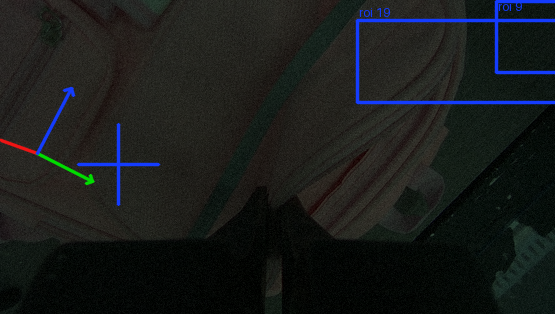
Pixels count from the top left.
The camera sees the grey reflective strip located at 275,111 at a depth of 0.167 meters.
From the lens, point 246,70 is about 0.170 meters away.
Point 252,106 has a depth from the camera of 0.175 meters.
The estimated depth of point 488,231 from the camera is 0.325 meters.
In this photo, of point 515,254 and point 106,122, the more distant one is point 515,254.
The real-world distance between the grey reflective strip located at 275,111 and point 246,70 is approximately 0.031 meters.
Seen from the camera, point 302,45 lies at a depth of 0.152 meters.
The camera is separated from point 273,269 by 0.113 meters.
